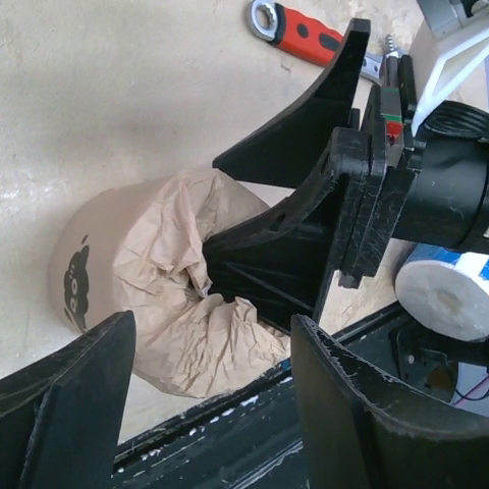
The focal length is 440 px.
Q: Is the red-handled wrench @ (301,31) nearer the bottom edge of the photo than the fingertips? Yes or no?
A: no
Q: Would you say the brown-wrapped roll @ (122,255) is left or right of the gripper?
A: left
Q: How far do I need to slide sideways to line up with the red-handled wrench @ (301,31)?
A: right: 6.6 cm
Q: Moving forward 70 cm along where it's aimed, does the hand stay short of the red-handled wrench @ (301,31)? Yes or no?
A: no
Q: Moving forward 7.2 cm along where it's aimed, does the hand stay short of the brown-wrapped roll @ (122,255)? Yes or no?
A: no
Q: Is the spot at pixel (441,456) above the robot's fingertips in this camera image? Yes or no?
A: no
